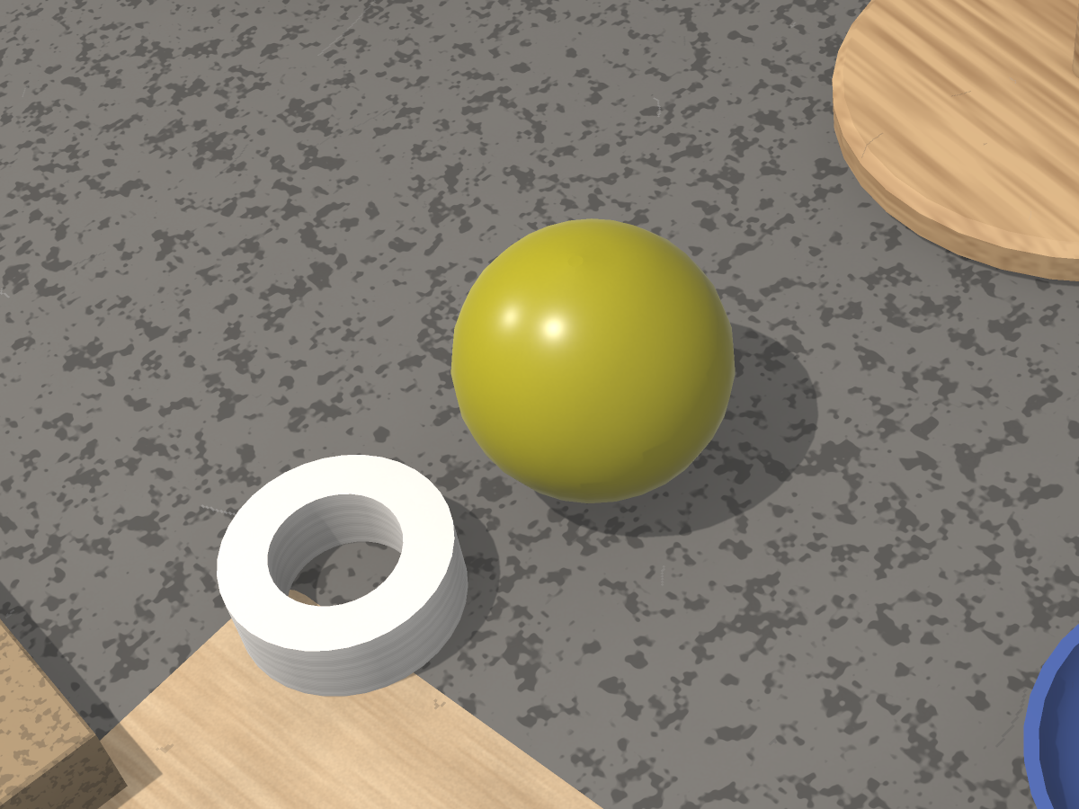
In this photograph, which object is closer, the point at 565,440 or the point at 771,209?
the point at 565,440

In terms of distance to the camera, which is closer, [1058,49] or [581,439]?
[581,439]

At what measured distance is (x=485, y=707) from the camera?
1.354ft

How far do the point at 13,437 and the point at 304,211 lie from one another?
10.6 centimetres

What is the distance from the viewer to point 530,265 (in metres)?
0.410

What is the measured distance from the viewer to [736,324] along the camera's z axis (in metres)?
0.478

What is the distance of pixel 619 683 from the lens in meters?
0.412

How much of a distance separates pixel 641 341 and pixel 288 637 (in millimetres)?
103

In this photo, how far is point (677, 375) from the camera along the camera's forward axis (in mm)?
403

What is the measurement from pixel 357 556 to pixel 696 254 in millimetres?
127

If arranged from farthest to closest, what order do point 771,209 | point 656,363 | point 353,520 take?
point 771,209 > point 353,520 > point 656,363

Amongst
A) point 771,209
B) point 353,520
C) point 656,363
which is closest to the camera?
point 656,363

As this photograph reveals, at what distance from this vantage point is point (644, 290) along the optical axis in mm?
403

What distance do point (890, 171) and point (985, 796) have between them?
0.179 metres

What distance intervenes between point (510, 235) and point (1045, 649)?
0.191 meters

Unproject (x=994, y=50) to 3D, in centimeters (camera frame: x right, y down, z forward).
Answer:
(12.8, -9.9, 51.4)

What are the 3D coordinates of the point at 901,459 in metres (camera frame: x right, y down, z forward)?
(0.087, 0.013, 0.442)

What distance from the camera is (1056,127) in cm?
49.0

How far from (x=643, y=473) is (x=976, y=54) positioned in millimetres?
181

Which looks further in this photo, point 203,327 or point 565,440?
point 203,327

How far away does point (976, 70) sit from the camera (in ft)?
1.671

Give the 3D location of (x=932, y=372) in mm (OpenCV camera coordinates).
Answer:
(99, -8, 459)

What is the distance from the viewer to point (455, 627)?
1.402 feet
